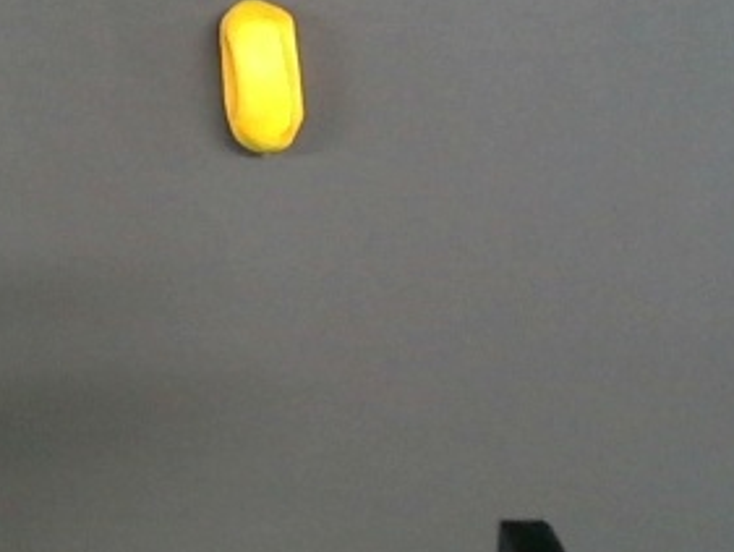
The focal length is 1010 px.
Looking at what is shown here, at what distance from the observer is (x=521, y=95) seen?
1.944ft

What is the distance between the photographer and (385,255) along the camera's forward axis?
607 millimetres

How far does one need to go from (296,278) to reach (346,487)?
0.460ft

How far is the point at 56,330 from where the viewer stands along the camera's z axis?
588mm

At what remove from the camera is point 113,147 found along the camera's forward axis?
0.564m

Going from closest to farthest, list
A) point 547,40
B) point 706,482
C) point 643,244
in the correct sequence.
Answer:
point 547,40 < point 643,244 < point 706,482

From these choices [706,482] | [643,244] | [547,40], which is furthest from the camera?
[706,482]

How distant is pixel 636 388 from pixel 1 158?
1.348ft

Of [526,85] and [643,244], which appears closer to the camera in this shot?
[526,85]

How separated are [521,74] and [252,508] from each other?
312mm

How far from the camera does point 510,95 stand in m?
0.592

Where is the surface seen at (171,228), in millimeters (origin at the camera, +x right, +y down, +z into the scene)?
(-115, -28, 582)

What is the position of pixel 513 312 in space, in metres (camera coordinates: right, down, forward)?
(0.087, 0.021, 0.629)

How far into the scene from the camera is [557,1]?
581mm

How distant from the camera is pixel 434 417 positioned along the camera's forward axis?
64.0 cm

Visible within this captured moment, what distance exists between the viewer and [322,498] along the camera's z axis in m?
0.644

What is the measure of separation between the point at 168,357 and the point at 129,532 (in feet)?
0.389

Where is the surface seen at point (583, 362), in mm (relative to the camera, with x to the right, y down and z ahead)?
(131, 52, 646)

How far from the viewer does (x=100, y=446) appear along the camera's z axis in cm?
61.3

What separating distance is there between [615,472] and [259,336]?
0.803 feet

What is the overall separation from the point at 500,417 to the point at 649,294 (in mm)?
118

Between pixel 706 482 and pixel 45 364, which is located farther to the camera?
pixel 706 482

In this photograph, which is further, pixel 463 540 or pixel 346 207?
pixel 463 540
